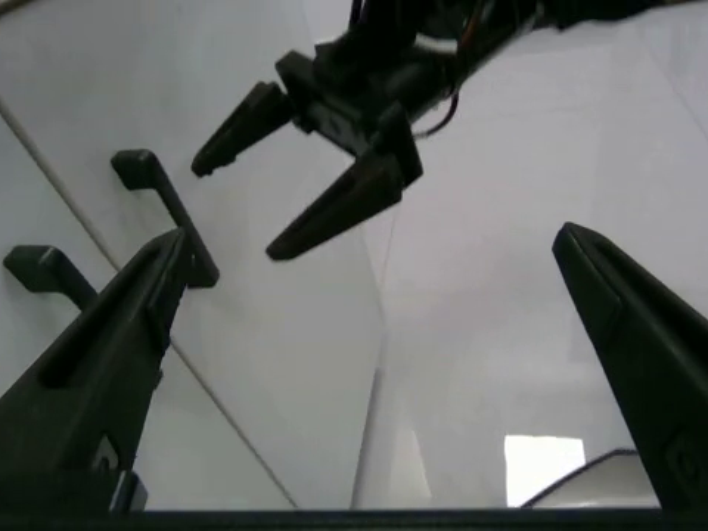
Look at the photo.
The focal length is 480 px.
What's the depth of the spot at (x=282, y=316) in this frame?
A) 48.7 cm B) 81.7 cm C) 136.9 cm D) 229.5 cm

A

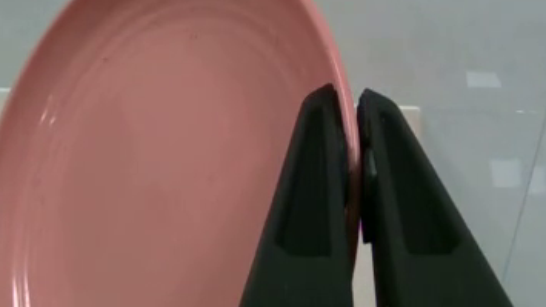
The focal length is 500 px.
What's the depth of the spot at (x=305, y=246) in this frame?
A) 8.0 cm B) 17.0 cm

A

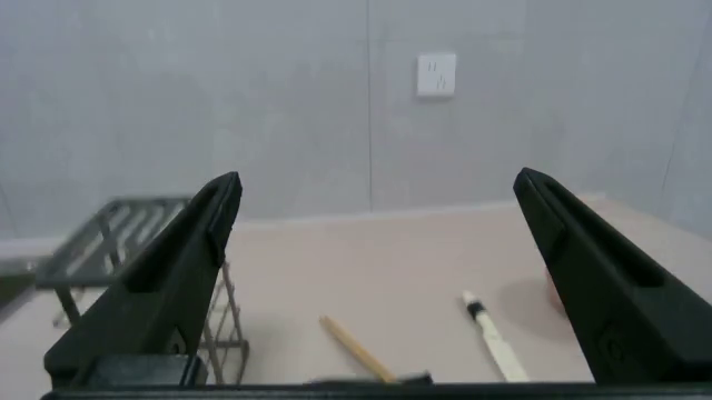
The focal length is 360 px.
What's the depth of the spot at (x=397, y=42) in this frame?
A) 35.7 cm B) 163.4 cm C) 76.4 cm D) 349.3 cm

C

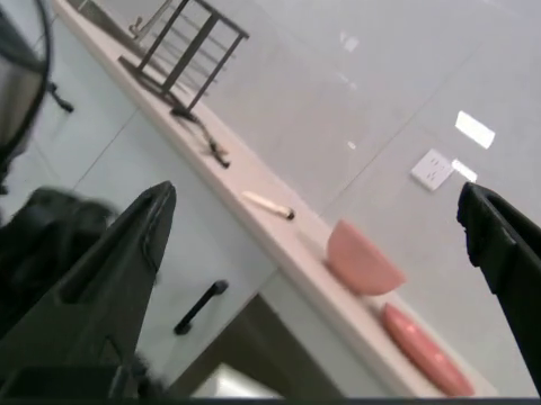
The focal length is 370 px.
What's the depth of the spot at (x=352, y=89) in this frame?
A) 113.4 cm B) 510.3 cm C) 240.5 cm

A

